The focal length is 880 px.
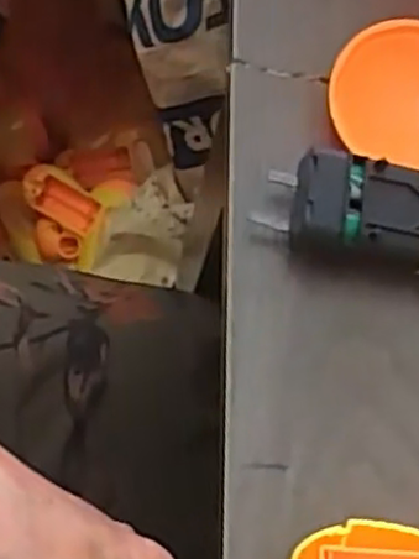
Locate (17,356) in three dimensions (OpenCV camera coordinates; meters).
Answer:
(-0.084, 0.034, 0.388)

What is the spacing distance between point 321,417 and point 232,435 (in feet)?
0.10

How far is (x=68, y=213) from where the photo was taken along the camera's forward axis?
798 millimetres

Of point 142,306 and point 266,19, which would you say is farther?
point 142,306

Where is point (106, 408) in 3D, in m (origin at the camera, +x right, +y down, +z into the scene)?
(-0.046, 0.059, 0.397)

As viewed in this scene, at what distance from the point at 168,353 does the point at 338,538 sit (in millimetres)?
189

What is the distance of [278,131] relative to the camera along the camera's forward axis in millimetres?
301

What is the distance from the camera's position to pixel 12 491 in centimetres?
24.1

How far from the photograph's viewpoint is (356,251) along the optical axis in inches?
10.84

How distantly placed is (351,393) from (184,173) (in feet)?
1.17

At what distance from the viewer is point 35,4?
87.9 cm

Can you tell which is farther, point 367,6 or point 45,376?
point 45,376

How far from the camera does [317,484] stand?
0.892 feet

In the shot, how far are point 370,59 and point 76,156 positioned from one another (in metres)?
0.62

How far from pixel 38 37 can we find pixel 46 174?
180mm

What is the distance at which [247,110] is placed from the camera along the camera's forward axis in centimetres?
30.3

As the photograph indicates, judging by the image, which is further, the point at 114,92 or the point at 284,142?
the point at 114,92

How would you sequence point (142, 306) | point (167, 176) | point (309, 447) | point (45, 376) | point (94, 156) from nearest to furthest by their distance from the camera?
point (309, 447)
point (45, 376)
point (142, 306)
point (167, 176)
point (94, 156)

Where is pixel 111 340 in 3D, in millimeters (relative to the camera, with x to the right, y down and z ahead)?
(-46, 29, 412)

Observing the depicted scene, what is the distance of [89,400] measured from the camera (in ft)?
1.30

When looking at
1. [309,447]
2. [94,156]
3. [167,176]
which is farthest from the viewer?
[94,156]

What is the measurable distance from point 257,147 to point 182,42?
276 mm

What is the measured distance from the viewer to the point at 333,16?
0.32 metres
